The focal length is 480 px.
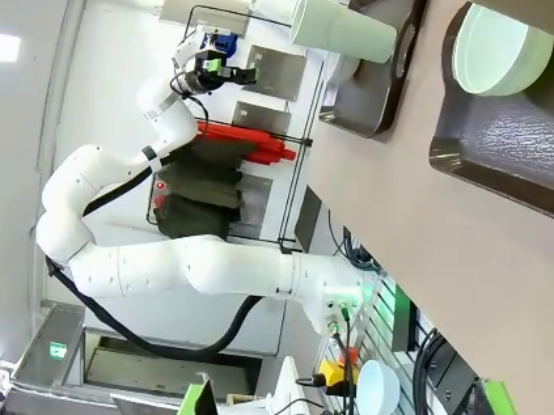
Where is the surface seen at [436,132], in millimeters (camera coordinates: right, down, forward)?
(172, -84, 496)

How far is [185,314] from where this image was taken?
184.02 inches

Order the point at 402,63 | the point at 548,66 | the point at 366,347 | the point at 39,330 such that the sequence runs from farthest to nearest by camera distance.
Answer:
the point at 39,330 → the point at 366,347 → the point at 402,63 → the point at 548,66

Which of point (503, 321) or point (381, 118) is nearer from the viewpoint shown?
point (503, 321)

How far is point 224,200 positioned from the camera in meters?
4.444

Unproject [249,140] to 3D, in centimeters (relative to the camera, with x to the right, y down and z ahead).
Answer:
(-26.2, -62.3, 441.1)

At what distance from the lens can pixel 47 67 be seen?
12.401ft

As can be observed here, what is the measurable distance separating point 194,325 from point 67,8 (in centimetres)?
330.5

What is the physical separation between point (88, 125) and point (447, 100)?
4217mm

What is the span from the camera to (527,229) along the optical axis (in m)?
0.354

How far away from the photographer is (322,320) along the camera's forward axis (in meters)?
1.037

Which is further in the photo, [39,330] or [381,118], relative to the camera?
[39,330]

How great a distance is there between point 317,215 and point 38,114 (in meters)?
2.689

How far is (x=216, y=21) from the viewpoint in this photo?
403.2cm

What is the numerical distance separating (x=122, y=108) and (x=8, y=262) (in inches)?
67.08

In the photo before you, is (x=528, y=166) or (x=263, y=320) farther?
(x=263, y=320)

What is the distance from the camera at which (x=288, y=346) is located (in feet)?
14.573

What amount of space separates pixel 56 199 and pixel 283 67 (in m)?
3.637

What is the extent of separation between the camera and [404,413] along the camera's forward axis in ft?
2.428

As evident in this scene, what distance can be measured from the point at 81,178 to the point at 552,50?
37.96 inches

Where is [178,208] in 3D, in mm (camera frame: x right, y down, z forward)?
(-942, 2, 4499)

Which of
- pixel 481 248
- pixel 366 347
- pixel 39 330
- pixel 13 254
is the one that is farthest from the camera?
pixel 39 330

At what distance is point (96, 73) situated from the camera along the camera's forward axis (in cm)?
406.2
